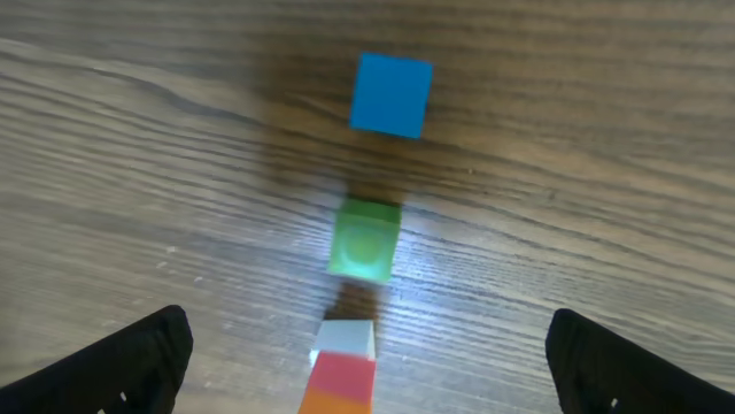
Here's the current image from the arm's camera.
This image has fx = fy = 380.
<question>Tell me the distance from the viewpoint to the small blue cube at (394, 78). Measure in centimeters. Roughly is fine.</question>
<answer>13</answer>
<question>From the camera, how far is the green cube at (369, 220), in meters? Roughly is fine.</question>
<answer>0.15</answer>
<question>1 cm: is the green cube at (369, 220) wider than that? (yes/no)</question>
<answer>yes</answer>
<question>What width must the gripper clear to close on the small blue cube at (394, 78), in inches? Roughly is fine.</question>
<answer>1</answer>
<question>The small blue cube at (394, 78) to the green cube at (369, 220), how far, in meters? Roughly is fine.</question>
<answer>0.05</answer>
